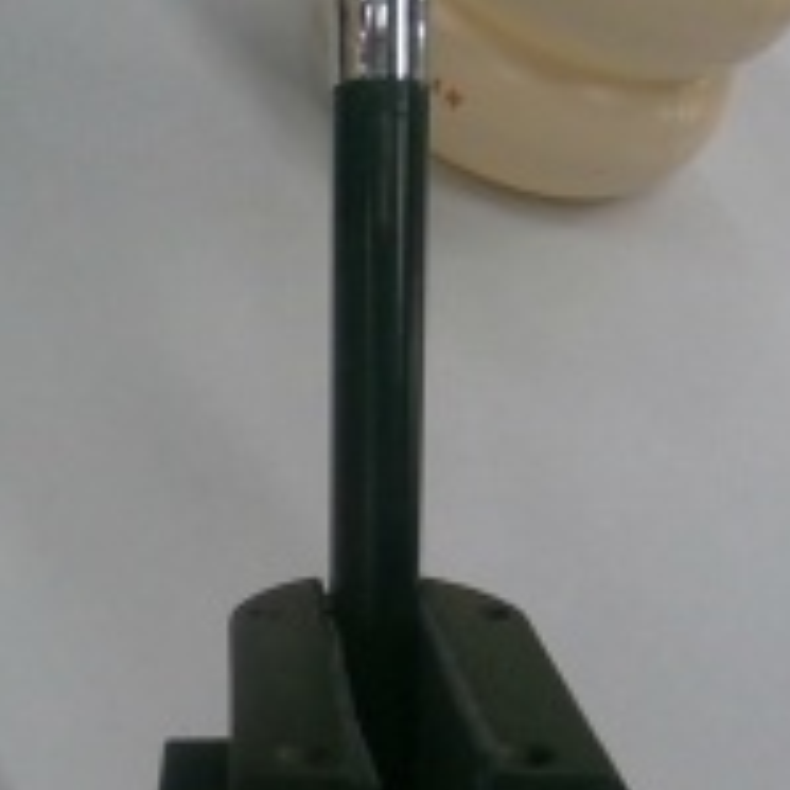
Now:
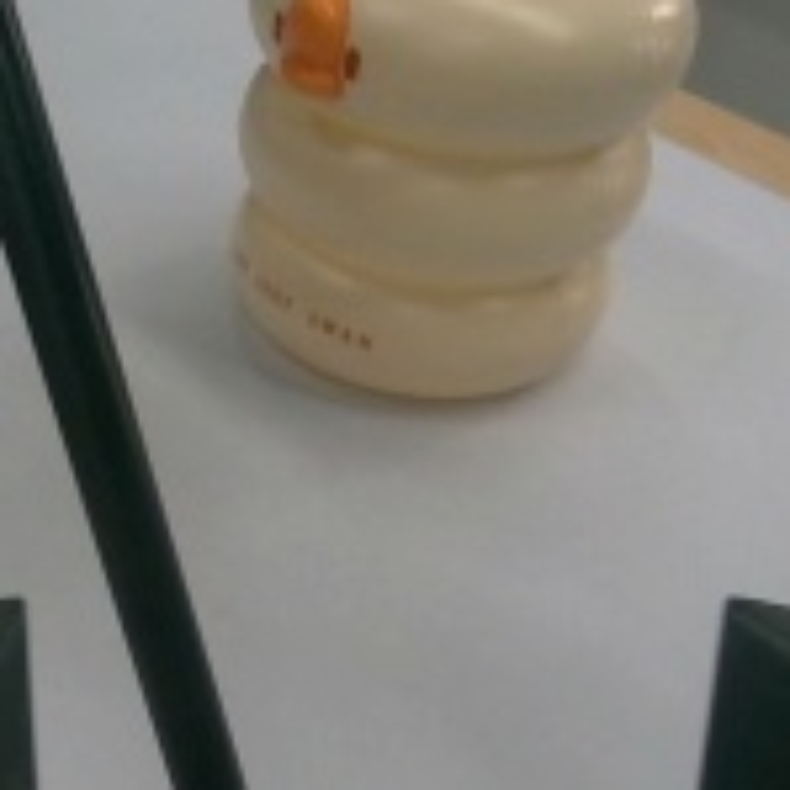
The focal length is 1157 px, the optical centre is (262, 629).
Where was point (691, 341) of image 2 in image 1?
[780, 199]
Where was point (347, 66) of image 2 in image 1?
out of view
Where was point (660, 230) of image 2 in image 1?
[773, 66]
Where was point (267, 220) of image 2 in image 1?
out of view
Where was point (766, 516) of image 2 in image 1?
out of view
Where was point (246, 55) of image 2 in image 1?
out of view
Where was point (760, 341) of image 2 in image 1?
out of view
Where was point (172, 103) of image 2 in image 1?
out of view
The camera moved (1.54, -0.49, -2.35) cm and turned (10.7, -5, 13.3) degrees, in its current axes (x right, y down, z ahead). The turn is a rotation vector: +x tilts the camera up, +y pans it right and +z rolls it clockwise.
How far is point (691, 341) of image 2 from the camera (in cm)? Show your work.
Match in image 1: (780, 199)
Lens distortion: small
Corrected for the turn = (780, 199) rotated by (-10.7, 5, -13.3) degrees = (782, 304)
Shift in x = 782 - 691 = 91 px
Pixels from centre = 782 - 262 = 520 px
Depth = (focal length * move right - pixels from centre * move ahead) / shift = (1157 * 1.54 - 520 * (-2.35)) / 91 = (1781.78 - (-1222)) / 91 = 3003.78 / 91 = 33.0 cm
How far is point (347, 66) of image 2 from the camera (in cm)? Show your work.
Match in image 1: out of view, so can't triangulate
Depth: about 23.9 cm
